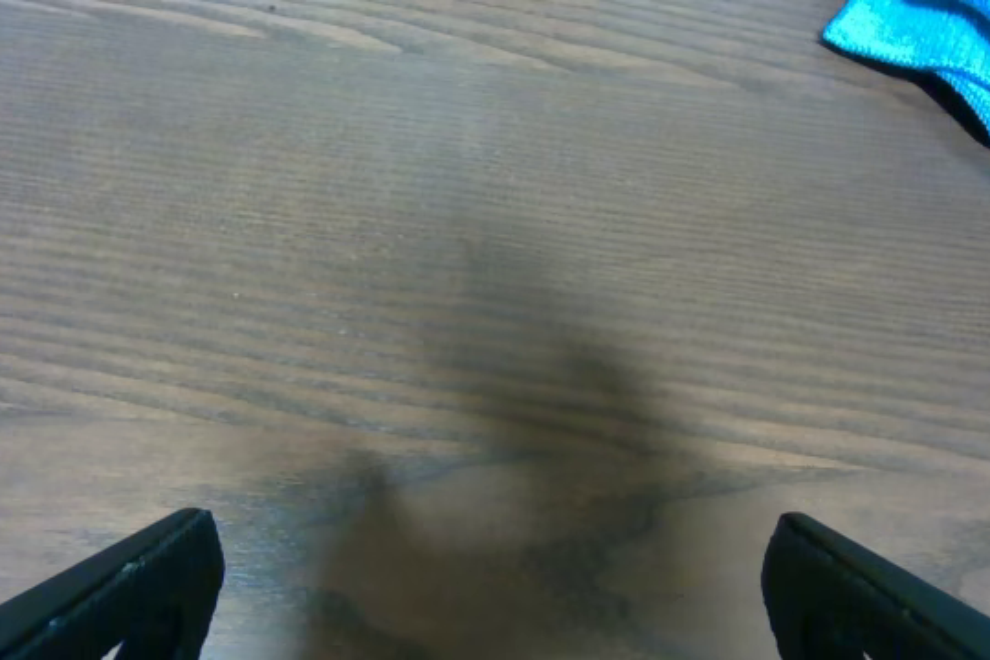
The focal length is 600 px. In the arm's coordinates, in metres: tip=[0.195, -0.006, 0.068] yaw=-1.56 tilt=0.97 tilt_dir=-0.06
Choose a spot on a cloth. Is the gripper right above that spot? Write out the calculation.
Cloth: pixel (985, 43)
Where the gripper would land: (454, 593)
Gap right in the picture ≈ 0.242 m
Gap up in the picture ≈ 0.238 m
Picture right, in the arm's axes = (cos(yaw), sin(yaw)) = (cos(-1.56), sin(-1.56)) = (0.011, -1.000)
Picture up, in the arm's axes = (-sin(yaw), cos(yaw)) = (1.000, 0.011)
Move = gap right × picture right + gap up × picture up = 0.242 × (0.011, -1.000) + 0.238 × (1.000, 0.011) = (0.241, -0.239) m
Target = tip + move = (0.195, -0.006) + (0.241, -0.239) = (0.436, -0.245) m
Length of the move = √(0.241² + (-0.239)²) = 0.339 m
Lined up (within 0.02 m)? 0.339 ≥ 0.02, so no
